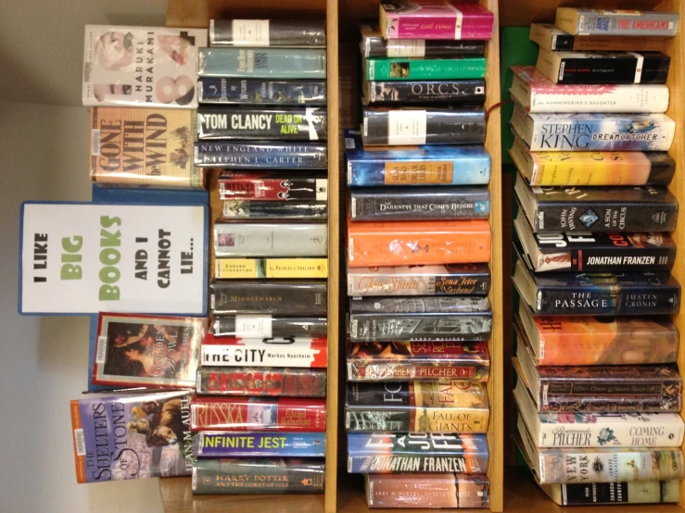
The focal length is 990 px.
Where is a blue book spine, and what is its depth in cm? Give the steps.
Position in the image: (415, 164)
Edge pixels: (348, 162), (489, 168)
Apparent size = sqrt((489 - 348)^2 + (168 - 162)^2) = 141 px
Physical size ≈ 23.8 cm
Distance = focal length * physical size / apparent size = 990 * 23.8 / 141 = 167.1 cm
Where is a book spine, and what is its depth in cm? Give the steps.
Position in the image: (604, 217)
Edge pixels: (534, 217), (677, 215)
Apparent size = sqrt((677 - 534)^2 + (217 - 215)^2) = 143 px
Physical size ≈ 24.1 cm
Distance = focal length * physical size / apparent size = 990 * 24.1 / 143 = 166.8 cm
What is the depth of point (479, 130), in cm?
167.1
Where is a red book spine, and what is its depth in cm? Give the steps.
Position in the image: (258, 414)
Edge pixels: (190, 413), (325, 416)
Apparent size = sqrt((325 - 190)^2 + (416 - 413)^2) = 135 px
Physical size ≈ 23.7 cm
Distance = focal length * physical size / apparent size = 990 * 23.7 / 135 = 173.8 cm
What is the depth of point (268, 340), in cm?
174.3
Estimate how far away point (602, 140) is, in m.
1.665
